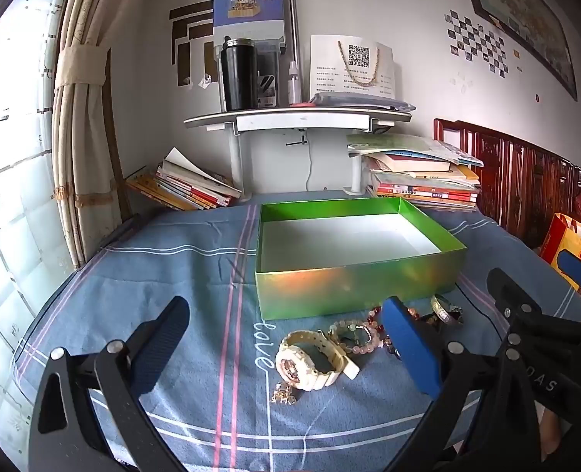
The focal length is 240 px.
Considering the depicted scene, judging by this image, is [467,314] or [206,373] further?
[467,314]

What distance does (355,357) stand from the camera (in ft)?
0.72

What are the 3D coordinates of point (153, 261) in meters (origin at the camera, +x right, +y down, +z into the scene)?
(-0.256, 0.049, 0.388)

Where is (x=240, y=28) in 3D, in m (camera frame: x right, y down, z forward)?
(-0.127, -0.542, 0.432)

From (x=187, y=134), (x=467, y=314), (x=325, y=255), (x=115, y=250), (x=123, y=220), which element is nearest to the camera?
(x=467, y=314)

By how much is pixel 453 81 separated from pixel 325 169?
0.63m

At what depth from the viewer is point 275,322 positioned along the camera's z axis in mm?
270

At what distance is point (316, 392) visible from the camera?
7.32 inches

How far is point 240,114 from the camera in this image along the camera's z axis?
0.38 meters

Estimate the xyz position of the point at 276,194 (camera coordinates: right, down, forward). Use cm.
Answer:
(-4.4, -12.9, 72.2)

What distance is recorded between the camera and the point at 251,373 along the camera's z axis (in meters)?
0.21

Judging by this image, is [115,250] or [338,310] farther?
[115,250]

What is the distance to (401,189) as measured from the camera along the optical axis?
0.55 meters

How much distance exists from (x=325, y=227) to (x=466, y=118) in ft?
2.56

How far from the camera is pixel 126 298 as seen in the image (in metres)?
0.29

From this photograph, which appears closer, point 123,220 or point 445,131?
point 123,220

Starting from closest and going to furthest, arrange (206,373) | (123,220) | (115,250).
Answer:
(206,373) < (115,250) < (123,220)

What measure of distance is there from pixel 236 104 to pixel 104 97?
34.9 centimetres

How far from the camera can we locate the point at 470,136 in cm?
66.4

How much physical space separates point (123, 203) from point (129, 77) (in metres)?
0.40

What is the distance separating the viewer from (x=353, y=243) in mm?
419

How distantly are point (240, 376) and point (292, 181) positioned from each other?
61.7 cm

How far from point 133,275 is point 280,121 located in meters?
0.38
